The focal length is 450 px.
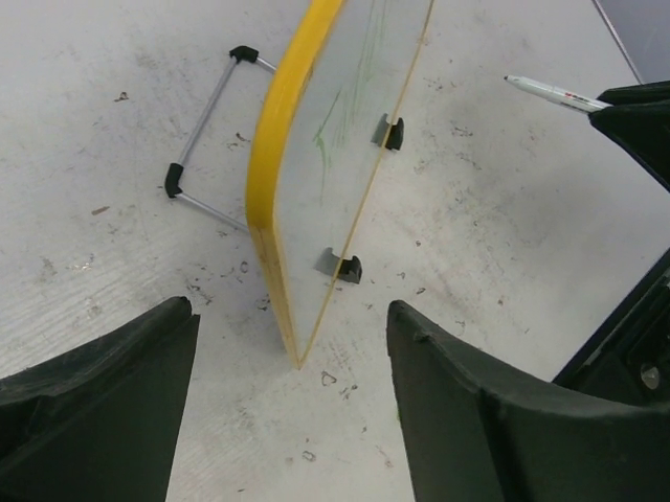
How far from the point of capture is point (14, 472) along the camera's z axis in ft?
0.186

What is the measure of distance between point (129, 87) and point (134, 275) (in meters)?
0.148

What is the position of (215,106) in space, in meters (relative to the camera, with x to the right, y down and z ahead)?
(-0.100, -0.120, 0.370)

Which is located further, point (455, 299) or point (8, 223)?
point (455, 299)

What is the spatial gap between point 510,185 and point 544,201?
5.1 centimetres

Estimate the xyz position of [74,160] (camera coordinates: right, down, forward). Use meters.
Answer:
(-0.187, -0.065, 0.311)

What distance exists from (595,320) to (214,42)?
48.8 cm

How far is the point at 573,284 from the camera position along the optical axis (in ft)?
1.693

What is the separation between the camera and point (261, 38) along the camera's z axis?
1.326ft

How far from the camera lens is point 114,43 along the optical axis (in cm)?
34.3

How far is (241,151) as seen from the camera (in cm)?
37.2

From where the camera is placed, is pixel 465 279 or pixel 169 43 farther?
pixel 465 279

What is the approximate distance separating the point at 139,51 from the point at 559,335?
48.3 cm

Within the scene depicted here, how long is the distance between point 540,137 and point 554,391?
53.2 centimetres

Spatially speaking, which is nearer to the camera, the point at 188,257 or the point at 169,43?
the point at 188,257

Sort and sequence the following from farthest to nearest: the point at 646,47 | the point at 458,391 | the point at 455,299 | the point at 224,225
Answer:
1. the point at 646,47
2. the point at 455,299
3. the point at 224,225
4. the point at 458,391

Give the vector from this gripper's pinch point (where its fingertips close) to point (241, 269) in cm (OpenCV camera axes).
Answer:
(-5.8, -0.4, 20.1)

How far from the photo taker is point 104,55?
33.7cm

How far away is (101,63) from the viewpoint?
0.335 m

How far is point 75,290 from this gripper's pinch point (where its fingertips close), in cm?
21.7

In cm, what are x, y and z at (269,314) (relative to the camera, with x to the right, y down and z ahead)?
(-5.2, 5.0, 35.1)

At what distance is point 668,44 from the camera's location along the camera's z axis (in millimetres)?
693

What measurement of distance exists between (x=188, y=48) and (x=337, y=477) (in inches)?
14.44

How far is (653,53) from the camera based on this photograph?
71.1 cm

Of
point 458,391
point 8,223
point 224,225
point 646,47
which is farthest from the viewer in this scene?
point 646,47

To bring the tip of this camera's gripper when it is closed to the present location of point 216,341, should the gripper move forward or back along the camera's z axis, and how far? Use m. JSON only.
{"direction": "forward", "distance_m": 0.181}

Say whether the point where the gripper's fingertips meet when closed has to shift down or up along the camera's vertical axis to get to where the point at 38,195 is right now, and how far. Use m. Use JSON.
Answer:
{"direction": "up", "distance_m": 0.057}
